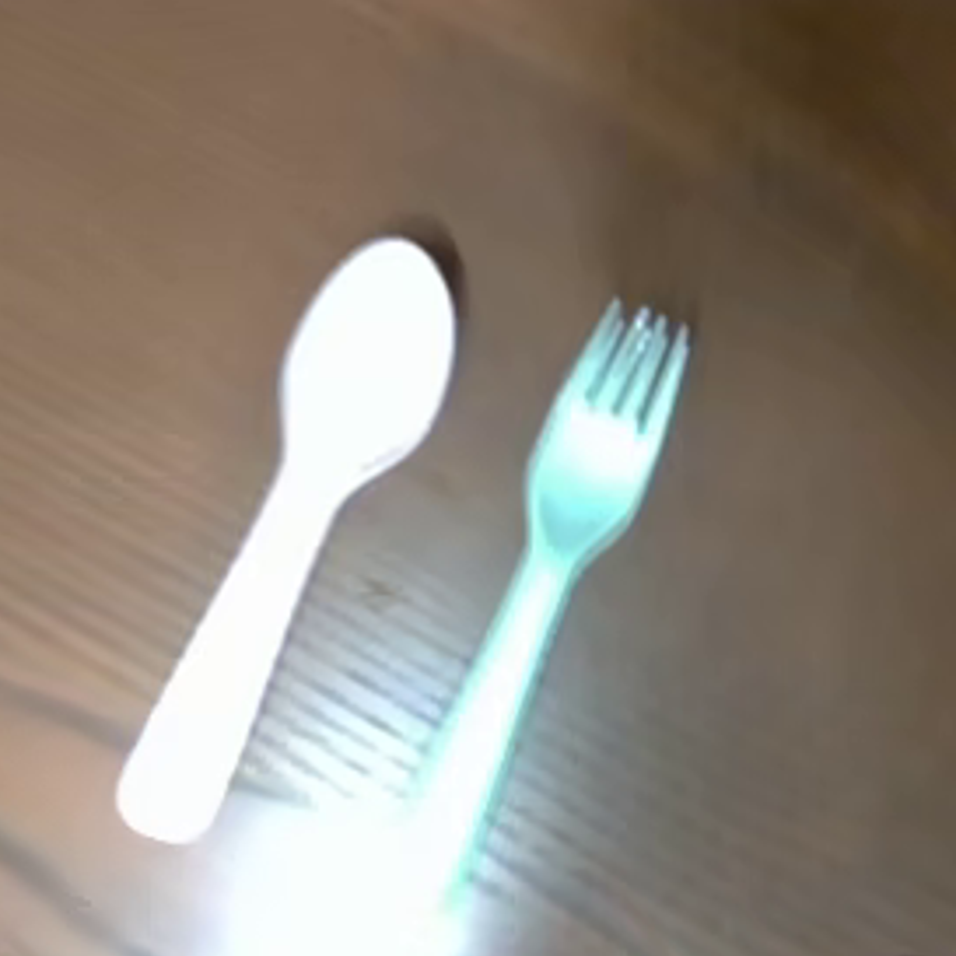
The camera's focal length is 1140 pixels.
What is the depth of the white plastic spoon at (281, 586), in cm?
28.8
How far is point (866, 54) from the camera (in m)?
0.242
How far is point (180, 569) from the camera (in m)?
0.289
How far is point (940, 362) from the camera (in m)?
0.251
